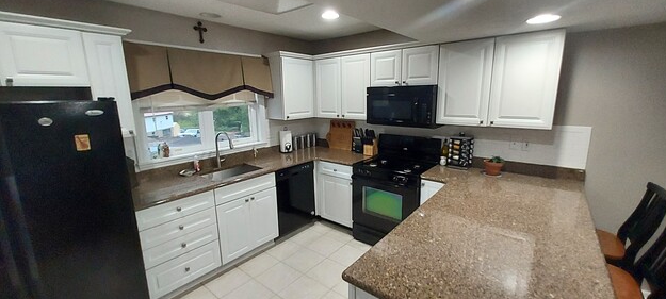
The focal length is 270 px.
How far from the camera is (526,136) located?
7.85 feet

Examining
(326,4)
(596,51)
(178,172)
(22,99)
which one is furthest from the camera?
(178,172)

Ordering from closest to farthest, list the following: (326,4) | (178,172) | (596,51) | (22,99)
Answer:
(326,4)
(22,99)
(596,51)
(178,172)

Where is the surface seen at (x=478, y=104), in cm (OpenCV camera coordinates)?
(123, -38, 235)

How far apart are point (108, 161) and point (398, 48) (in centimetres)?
245

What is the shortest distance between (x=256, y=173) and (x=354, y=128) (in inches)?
56.5

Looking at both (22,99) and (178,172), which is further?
(178,172)

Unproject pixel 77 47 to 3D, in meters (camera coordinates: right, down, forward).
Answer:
(-1.62, -0.65, 1.71)

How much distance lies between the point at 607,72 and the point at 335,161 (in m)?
2.31

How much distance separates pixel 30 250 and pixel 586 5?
3.08 metres

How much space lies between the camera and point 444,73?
2.46 m

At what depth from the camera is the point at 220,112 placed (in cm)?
300

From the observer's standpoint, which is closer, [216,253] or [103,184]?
[103,184]

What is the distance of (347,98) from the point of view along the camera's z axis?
3132 millimetres

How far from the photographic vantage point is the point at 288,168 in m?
2.90

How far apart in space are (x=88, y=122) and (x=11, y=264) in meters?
0.77

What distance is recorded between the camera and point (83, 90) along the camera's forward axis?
1.80m

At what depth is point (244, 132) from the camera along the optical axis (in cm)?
328

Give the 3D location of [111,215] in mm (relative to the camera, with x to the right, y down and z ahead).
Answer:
(-1314, 392, 1602)

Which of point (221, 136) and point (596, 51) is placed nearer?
point (596, 51)

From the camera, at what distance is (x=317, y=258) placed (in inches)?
106

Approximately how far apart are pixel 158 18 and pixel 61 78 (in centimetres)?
97

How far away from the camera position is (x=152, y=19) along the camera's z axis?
2304 mm
